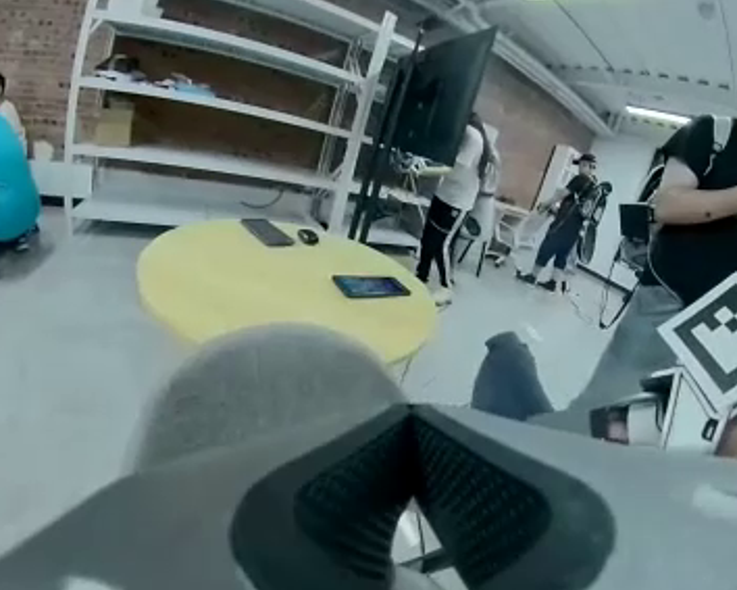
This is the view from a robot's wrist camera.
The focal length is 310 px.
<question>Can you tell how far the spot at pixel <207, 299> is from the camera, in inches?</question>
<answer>The depth is 18.3 inches.</answer>
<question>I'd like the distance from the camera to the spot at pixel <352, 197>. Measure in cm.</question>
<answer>Estimated at 299.1 centimeters.</answer>
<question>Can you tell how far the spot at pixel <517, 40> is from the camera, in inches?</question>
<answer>Maybe 105.3 inches.</answer>
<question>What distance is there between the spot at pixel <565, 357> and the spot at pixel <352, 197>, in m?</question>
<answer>Around 2.338 meters, point to point.</answer>
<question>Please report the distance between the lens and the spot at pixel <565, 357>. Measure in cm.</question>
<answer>196.3 centimeters or so.</answer>
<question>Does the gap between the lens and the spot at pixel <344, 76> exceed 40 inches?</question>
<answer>yes</answer>
